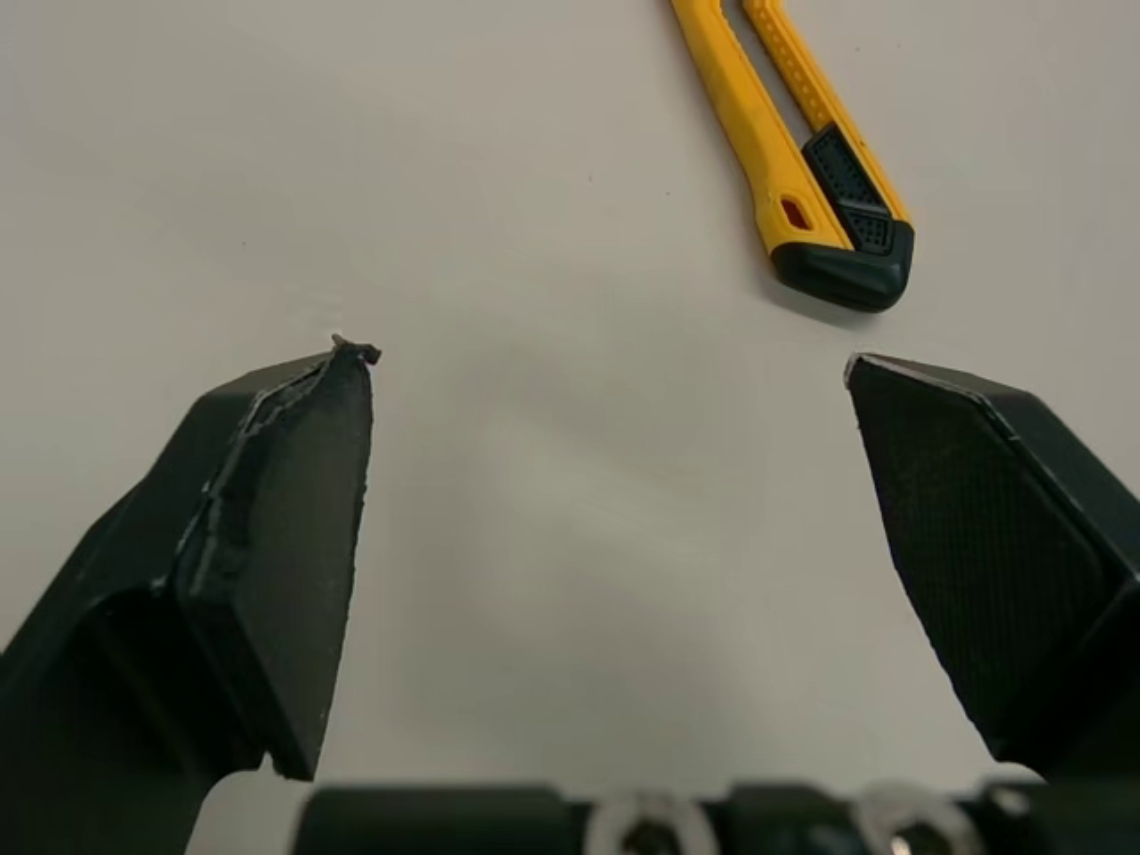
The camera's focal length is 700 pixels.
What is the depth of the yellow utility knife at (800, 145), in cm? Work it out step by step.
Physical size ~ 3.0 cm
Opposite edges: (745, 169), (853, 123)
Apparent size = sqrt((853 - 745)**2 + (169 - 123)**2) = 117 px
Depth = focal length * physical size / apparent size = 700 * 3.0 / 117 = 17.9 cm
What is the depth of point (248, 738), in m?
0.062
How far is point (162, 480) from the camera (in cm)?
6.0
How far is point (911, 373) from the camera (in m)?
0.084
